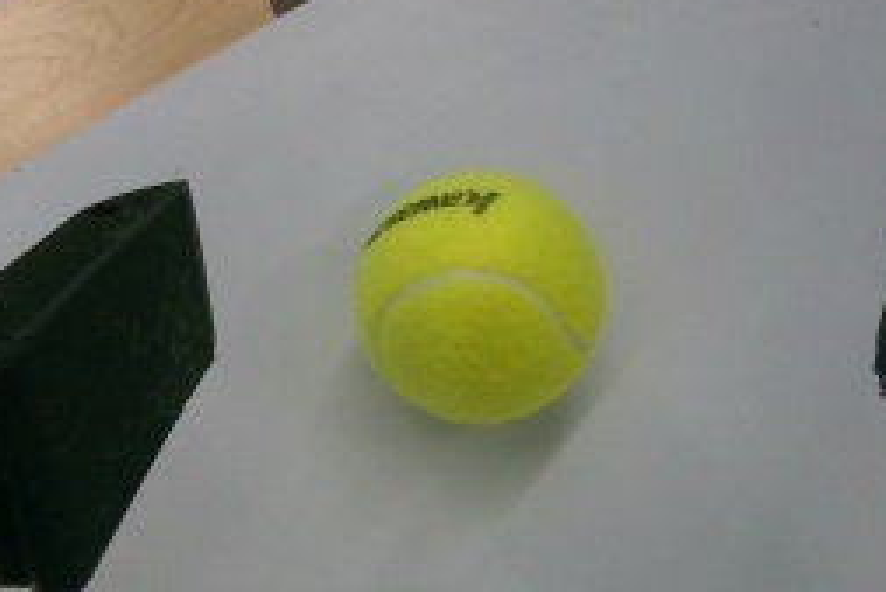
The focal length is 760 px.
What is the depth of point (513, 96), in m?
0.29
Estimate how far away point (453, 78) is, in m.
0.29
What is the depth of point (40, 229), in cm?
23.3
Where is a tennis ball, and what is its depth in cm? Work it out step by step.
Position in the image: (478, 299)
Endpoints: (355, 297), (604, 297)
Size in the image = 604 - 355 = 249 px
Actual size ≈ 6.2 cm
Depth = focal length * actual size / size in the image = 760 * 6.2 / 249 = 18.9 cm
